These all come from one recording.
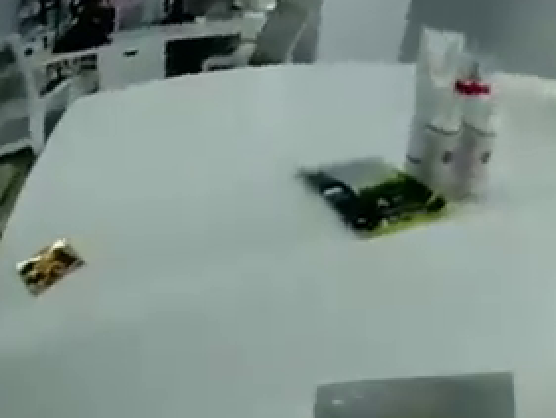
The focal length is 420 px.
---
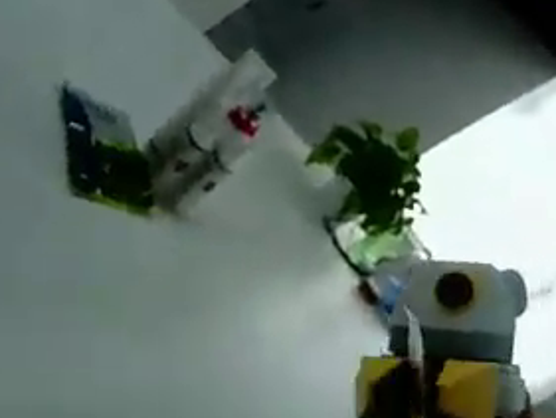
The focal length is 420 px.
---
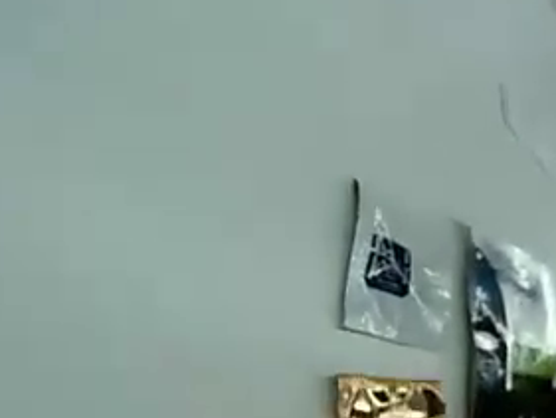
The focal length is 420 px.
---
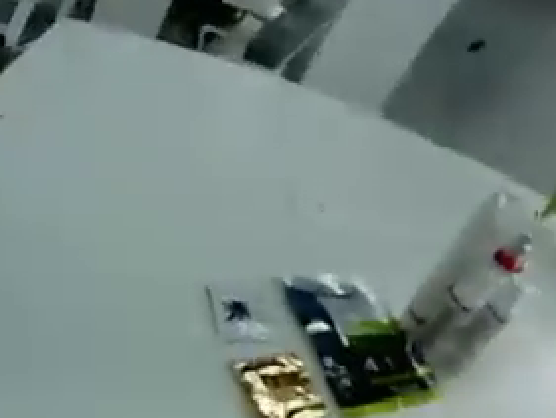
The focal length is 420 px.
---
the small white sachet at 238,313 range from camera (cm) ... 34.5
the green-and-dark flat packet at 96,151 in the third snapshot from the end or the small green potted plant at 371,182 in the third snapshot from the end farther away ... small green potted plant
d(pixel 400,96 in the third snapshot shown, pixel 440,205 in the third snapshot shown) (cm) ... 6.2
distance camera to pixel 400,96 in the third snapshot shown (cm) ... 21.0
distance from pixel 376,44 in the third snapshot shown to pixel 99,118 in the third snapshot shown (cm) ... 15.3
